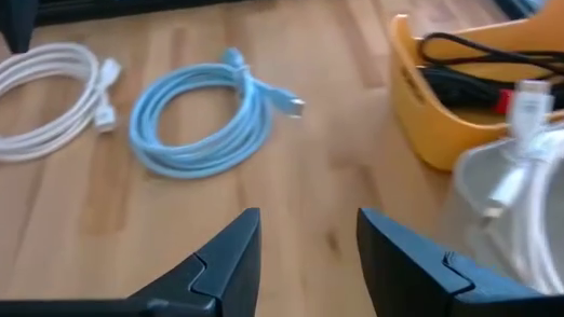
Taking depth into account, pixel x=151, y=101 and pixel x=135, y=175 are 83 mm apart.
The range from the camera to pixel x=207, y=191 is 313 mm.
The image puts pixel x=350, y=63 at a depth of 404 mm.
